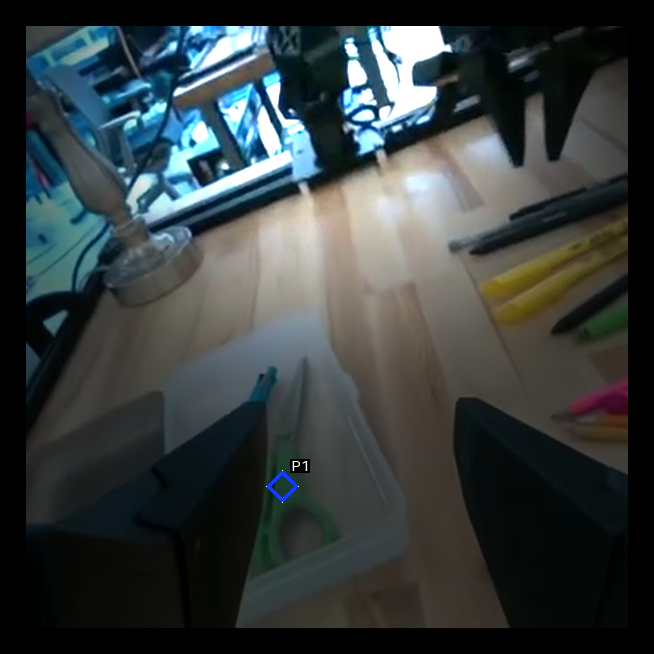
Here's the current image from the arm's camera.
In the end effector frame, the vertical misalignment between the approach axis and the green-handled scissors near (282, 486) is 14.7 centimetres down.
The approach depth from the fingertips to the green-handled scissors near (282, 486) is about 18.3 centimetres.
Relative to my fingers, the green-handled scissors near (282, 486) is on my left.
